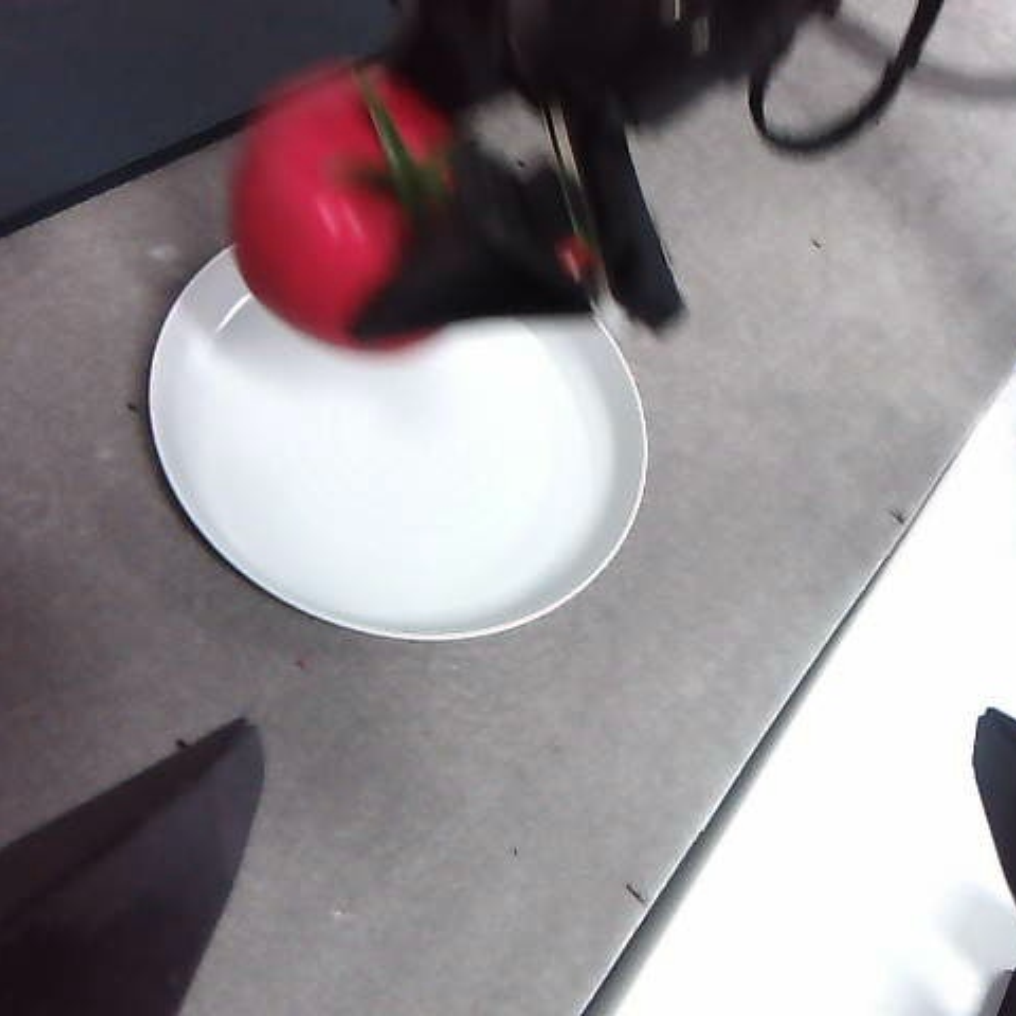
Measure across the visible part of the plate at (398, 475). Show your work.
Physical span ≈ 18.2 cm
Edges: (149, 414), (640, 503)
Span in the image = sqrt((640 - 149)^2 + (503 - 414)^2) = 499 px
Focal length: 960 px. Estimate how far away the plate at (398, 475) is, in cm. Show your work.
Depth = focal length * physical span / span in the image = 960 * 18.2 / 499 = 35.0 cm
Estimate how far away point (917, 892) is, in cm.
38.5
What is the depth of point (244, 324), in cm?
36.6
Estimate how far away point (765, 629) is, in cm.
40.9
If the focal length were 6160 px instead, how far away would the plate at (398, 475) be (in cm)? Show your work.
Depth = focal length * physical span / span in the image = 6160 * 18.2 / 499 = 224.7 cm
